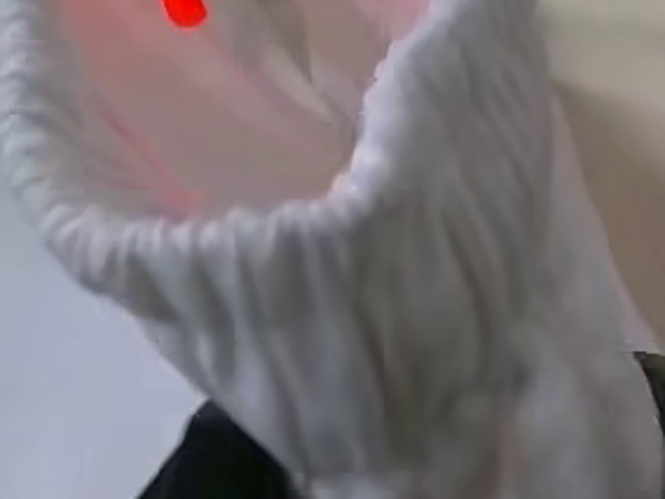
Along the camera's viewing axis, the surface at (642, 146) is 14.3 cm out.
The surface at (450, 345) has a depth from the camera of 6.1 cm.
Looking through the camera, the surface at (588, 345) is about 7.0 cm away.
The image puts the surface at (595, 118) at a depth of 14.9 cm.
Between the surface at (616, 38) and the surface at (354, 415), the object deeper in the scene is the surface at (616, 38).
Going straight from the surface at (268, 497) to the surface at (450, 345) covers 1.7 cm.
